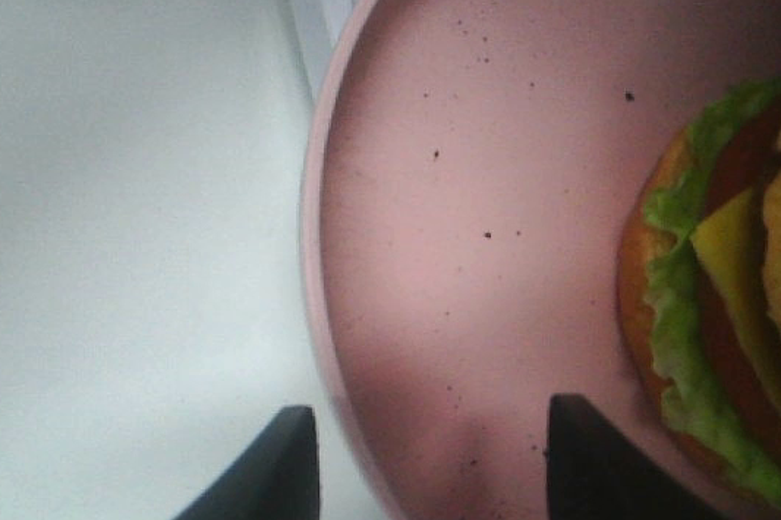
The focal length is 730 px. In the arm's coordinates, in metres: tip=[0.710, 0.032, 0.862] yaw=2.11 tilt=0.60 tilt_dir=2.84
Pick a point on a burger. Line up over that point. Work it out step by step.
Burger: pixel (753, 289)
Going straight down, the gripper lands at: (251, 377)
Error right in the picture ≈ 0.090 m
Error up in the picture ≈ 0.026 m
Picture right, in the arm's axes = (cos(yaw), sin(yaw)) = (cos(2.11), sin(2.11)) = (-0.513, 0.858)
Picture up, in the arm's axes = (-sin(yaw), cos(yaw)) = (-0.858, -0.513)
Move = error right × picture right + error up × picture up = 0.090 × (-0.513, 0.858) + 0.026 × (-0.858, -0.513) = (-0.068, 0.064) m
Goal = tip + move = (0.710, 0.032) + (-0.068, 0.064) = (0.642, 0.096) m
Distance to move = √((-0.068)² + 0.064²) = 0.093 m
Lined up before moving (within 0.02 m)? 0.093 ≥ 0.02, so no
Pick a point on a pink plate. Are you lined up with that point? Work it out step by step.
Pink plate: pixel (468, 156)
Going straight down, the gripper lands at: (251, 377)
Error right in the picture ≈ 0.039 m
Error up in the picture ≈ 0.059 m
Picture right, in the arm's axes = (cos(yaw), sin(yaw)) = (cos(2.11), sin(2.11)) = (-0.513, 0.858)
Picture up, in the arm's axes = (-sin(yaw), cos(yaw)) = (-0.858, -0.513)
Move = error right × picture right + error up × picture up = 0.039 × (-0.513, 0.858) + 0.059 × (-0.858, -0.513) = (-0.071, 0.003) m
Goal = tip + move = (0.710, 0.032) + (-0.071, 0.003) = (0.639, 0.035) m
Distance to move = √((-0.071)² + 0.003²) = 0.071 m
Lined up (within 0.02 m)? 0.071 ≥ 0.02, so no
